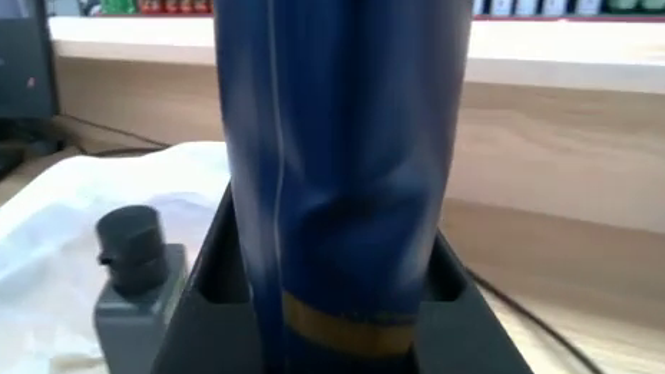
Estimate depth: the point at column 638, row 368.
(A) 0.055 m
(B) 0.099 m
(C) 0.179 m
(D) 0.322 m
(D)
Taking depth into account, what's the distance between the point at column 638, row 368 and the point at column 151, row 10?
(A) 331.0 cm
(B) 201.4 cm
(B)
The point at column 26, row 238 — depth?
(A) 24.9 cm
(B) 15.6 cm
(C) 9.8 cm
(A)
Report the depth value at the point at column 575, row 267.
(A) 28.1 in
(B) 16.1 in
(B)
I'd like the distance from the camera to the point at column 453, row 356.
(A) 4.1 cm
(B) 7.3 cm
(B)
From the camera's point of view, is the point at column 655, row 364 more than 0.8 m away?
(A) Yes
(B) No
(B)
